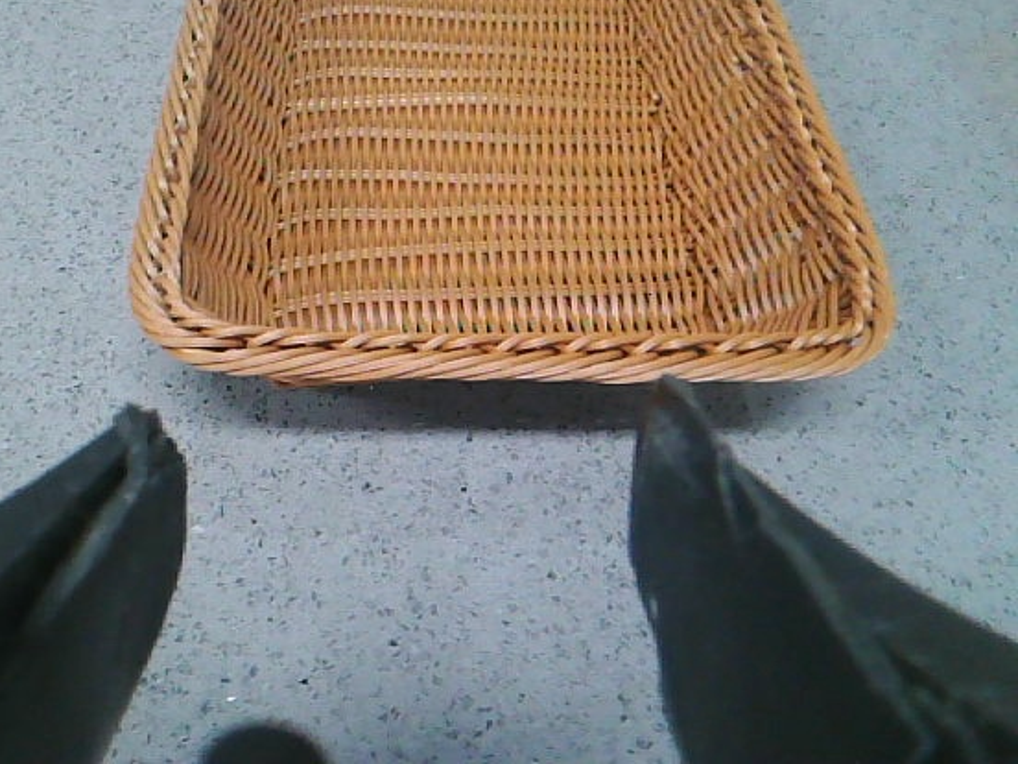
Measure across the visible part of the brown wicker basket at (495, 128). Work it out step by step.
True span ≈ 24.1 cm
Opposite edges: (161, 131), (827, 131)
Span in pixels = 827 − 161 = 666 px
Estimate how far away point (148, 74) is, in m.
0.434
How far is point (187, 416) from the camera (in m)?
0.325
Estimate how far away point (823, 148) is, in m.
0.332
